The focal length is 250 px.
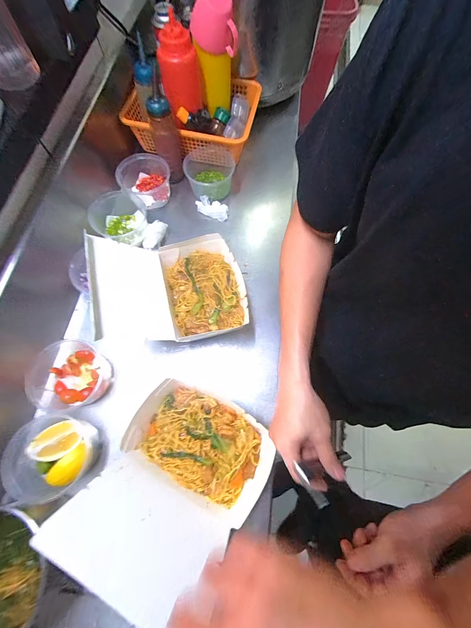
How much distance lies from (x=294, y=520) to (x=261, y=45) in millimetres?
1097

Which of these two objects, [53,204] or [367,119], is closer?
[367,119]

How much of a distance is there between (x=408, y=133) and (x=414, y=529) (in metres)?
0.432

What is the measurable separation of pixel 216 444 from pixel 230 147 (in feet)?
2.021

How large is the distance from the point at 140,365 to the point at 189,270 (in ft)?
0.695

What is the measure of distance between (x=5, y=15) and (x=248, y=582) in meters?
0.696

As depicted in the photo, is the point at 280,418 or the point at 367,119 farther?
the point at 280,418

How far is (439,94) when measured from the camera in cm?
22.2

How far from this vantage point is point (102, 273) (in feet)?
1.456

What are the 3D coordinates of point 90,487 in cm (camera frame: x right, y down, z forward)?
(-17.3, 20.7, 29.8)

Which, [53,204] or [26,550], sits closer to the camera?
[26,550]

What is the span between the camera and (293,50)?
0.636 meters

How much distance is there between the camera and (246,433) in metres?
0.407

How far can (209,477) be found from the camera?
0.381 metres

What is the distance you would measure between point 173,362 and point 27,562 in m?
0.330

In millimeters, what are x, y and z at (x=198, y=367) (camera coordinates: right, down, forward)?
(-78, 112, 524)

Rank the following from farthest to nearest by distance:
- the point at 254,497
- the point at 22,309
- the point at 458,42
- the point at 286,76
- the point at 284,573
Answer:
the point at 286,76 → the point at 22,309 → the point at 254,497 → the point at 458,42 → the point at 284,573

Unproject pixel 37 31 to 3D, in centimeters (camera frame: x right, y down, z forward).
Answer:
(-30.7, -43.9, 38.8)

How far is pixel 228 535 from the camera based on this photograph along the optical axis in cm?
33.2

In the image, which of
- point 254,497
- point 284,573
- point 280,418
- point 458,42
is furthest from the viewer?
point 254,497

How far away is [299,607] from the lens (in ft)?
0.399

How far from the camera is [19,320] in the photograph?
49.5cm

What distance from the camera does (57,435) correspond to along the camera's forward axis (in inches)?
15.50
